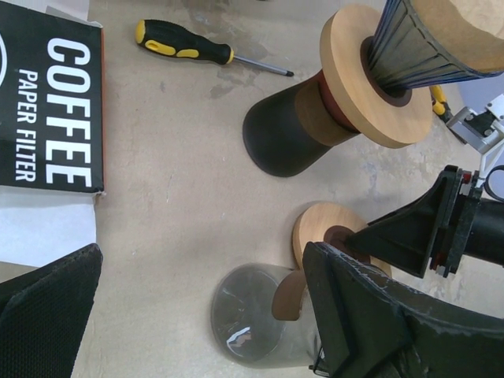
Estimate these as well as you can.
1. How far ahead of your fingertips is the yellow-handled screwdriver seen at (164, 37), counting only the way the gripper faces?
about 233 millimeters
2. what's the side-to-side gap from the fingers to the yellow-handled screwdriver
49 millimeters to the left
